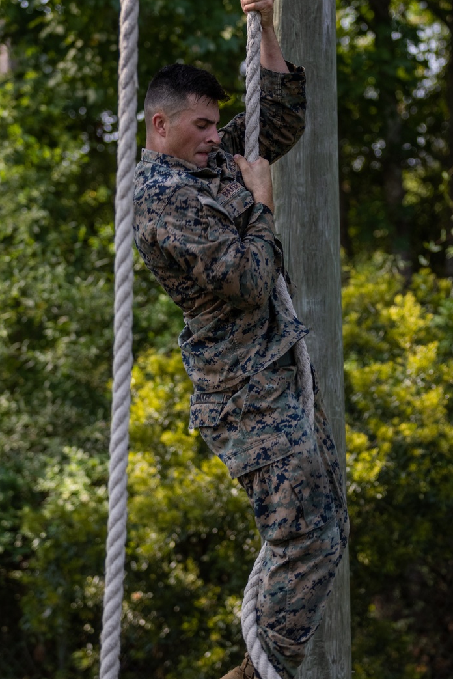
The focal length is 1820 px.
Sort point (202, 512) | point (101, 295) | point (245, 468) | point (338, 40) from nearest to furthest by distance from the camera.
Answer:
point (245, 468), point (202, 512), point (101, 295), point (338, 40)

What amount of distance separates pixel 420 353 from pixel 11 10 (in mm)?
5188

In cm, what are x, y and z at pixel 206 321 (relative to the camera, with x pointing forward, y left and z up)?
(479, 5, 5)

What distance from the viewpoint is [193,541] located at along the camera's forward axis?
1086 cm

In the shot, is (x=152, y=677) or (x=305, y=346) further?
(x=152, y=677)

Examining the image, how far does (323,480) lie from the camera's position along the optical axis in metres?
4.68

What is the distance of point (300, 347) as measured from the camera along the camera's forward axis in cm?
481

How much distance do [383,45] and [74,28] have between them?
2.47 m

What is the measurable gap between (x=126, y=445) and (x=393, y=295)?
841cm

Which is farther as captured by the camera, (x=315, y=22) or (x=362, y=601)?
(x=362, y=601)

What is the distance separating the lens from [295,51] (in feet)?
19.5

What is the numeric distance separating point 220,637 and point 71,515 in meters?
1.47

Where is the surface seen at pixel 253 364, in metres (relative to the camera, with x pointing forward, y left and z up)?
(4.66, -0.07, -0.06)

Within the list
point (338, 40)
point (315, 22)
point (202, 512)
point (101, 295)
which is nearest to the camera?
point (315, 22)

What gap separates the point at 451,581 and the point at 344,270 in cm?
314

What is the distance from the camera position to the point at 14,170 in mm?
14523

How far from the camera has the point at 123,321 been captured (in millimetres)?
3765

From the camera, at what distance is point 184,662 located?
1052cm

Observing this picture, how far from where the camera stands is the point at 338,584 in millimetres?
5850

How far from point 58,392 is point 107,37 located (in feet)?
9.97

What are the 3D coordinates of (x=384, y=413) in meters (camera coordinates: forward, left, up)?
(10.63, -0.92, -0.43)

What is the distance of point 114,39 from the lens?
47.9 feet

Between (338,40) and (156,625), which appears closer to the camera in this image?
(156,625)
